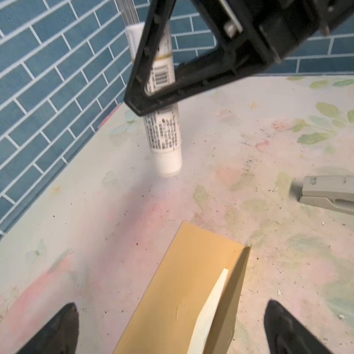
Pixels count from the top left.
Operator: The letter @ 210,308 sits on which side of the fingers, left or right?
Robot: Right.
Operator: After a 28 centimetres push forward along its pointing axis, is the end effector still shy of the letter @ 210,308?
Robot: No.
